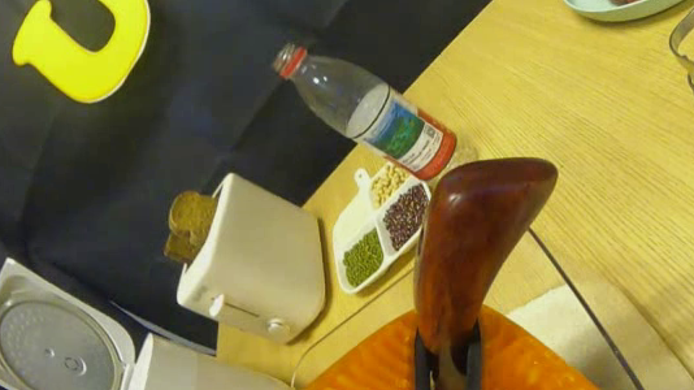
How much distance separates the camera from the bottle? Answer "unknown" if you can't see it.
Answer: Approximately 36.6 cm
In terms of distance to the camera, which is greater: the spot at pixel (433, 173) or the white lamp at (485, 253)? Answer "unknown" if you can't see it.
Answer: unknown
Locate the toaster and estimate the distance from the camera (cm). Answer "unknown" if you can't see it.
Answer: (254, 273), 48.5 cm
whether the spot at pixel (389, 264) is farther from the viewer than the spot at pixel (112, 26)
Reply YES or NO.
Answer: NO
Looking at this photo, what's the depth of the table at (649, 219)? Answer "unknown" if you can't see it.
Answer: Approximately 23.0 cm
